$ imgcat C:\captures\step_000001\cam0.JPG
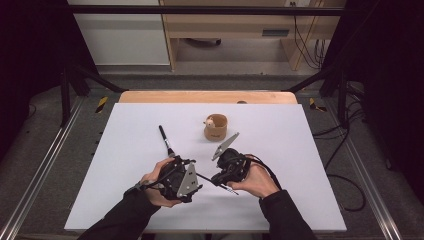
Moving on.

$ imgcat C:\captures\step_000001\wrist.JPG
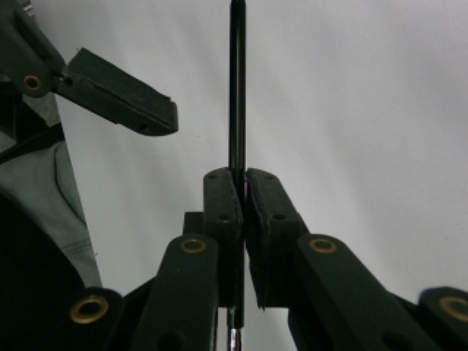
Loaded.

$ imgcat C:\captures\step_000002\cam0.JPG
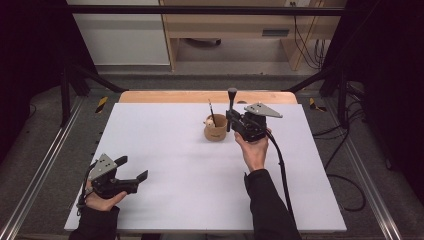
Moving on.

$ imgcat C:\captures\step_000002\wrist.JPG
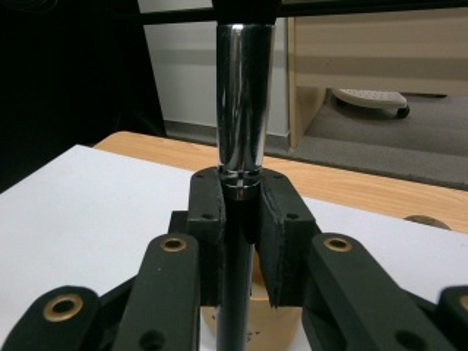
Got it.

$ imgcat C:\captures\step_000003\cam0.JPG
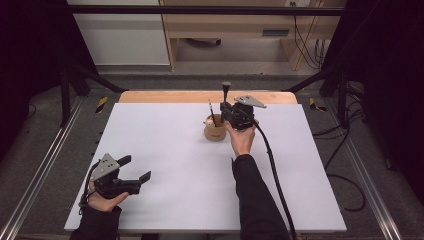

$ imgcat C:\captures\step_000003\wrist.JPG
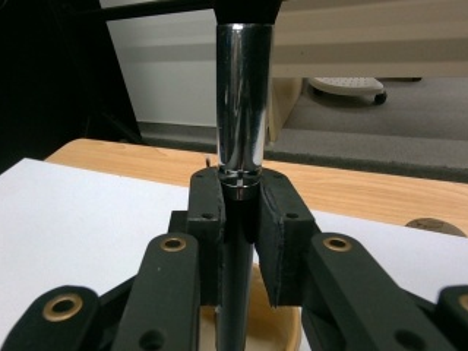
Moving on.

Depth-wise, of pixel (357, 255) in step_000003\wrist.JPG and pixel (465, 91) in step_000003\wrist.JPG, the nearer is pixel (357, 255) in step_000003\wrist.JPG.
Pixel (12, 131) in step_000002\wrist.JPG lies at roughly 41 inches from the camera.
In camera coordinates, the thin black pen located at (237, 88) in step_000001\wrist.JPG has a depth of 3 inches.
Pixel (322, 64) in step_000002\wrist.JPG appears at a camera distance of 53 inches.
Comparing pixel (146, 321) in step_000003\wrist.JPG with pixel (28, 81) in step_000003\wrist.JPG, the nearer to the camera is pixel (146, 321) in step_000003\wrist.JPG.
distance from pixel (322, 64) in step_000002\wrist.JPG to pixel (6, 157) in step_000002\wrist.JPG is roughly 50 inches
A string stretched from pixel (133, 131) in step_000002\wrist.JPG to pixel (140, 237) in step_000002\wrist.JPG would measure 52 inches.
